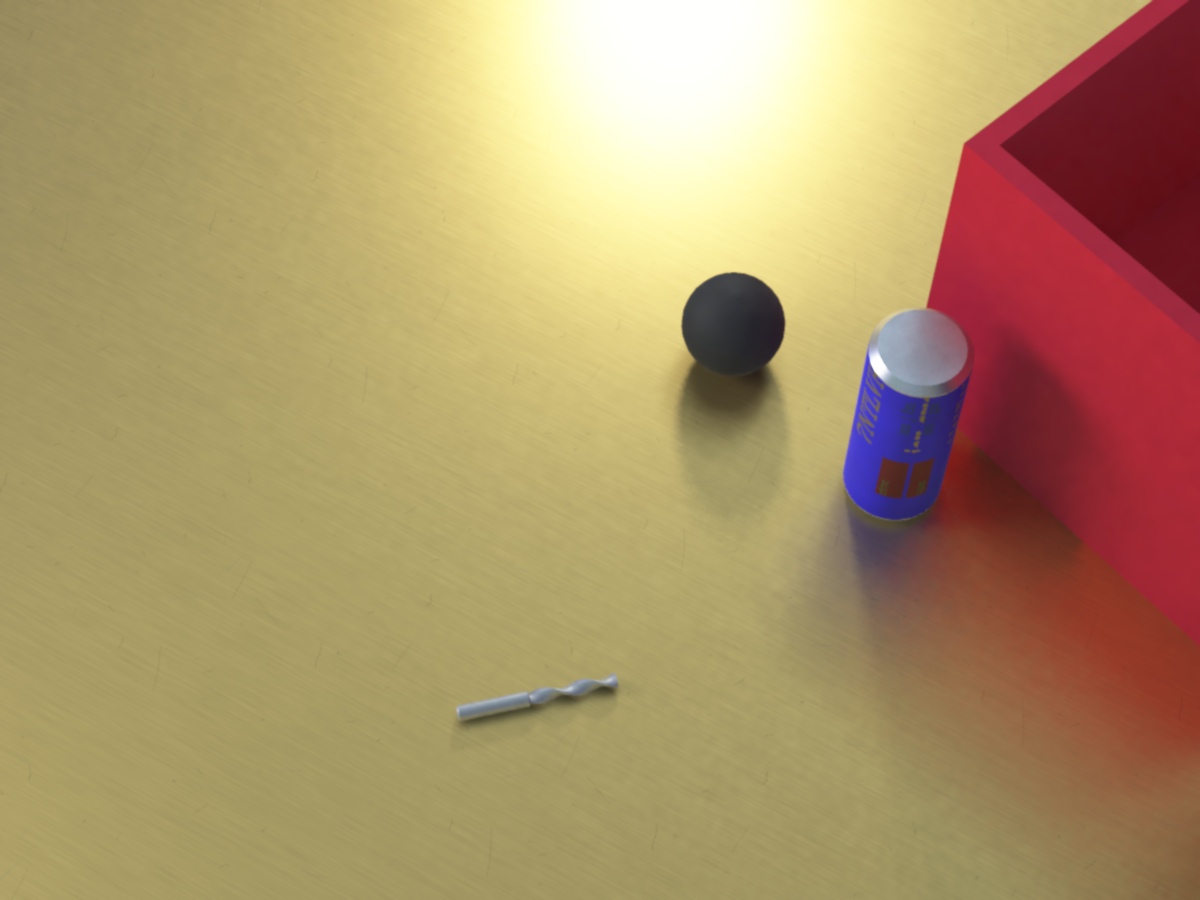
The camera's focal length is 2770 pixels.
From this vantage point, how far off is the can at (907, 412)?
Roughly 1.39 metres from the viewpoint.

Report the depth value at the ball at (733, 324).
1.48 metres or so.

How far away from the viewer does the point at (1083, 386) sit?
It's about 1.39 metres away.

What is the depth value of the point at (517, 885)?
Estimated at 1.37 metres.

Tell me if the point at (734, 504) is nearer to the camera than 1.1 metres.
No

